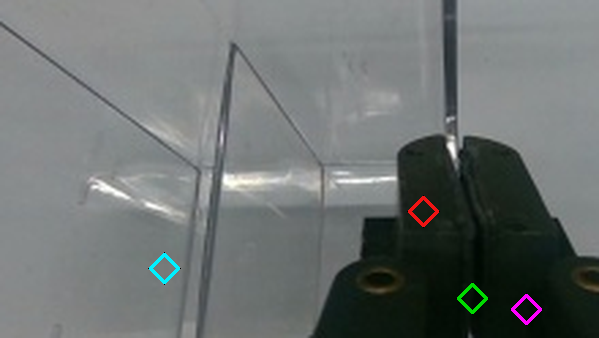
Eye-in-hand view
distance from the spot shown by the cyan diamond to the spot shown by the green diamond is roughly sixteen centimetres
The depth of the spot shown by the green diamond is eight centimetres.
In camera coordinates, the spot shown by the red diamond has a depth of eight centimetres.
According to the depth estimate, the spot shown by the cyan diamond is twenty-two centimetres from the camera.
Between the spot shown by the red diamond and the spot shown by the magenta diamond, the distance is two centimetres.
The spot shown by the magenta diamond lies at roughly seven centimetres from the camera.
